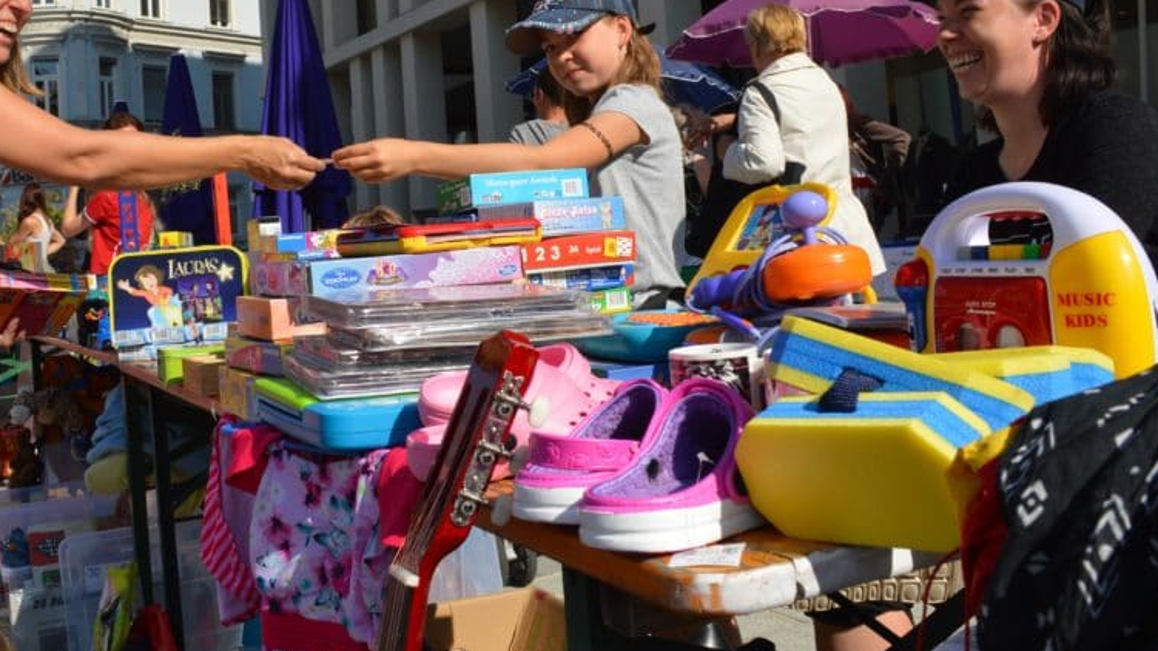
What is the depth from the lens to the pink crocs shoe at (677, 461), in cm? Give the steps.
Edges: (577, 517), (760, 517)
True size parallel to the image plane ≈ 18.9 cm
Size in the image = 760 - 577 = 183 px
Focal length ≈ 1130 px
Depth = focal length * true size / size in the image = 1130 * 18.9 / 183 = 116.7 cm
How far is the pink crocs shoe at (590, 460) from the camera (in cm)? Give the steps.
Edges: (645, 379), (518, 518)
True size parallel to the image plane ≈ 20.9 cm
Size in the image = sqrt((645 - 518)^2 + (518 - 379)^2) = 188 px
Depth = focal length * true size / size in the image = 1130 * 20.9 / 188 = 125.6 cm
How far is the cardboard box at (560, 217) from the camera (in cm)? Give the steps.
Edges: (479, 220), (624, 207)
True size parallel to the image plane ≈ 31.4 cm
Size in the image = sqrt((624 - 479)^2 + (220 - 207)^2) = 146 px
Depth = focal length * true size / size in the image = 1130 * 31.4 / 146 = 243.0 cm
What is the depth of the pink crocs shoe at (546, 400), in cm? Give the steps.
Edges: (406, 440), (622, 383)
True size parallel to the image plane ≈ 29.6 cm
Size in the image = sqrt((622 - 406)^2 + (440 - 383)^2) = 223 px
Depth = focal length * true size / size in the image = 1130 * 29.6 / 223 = 150.0 cm
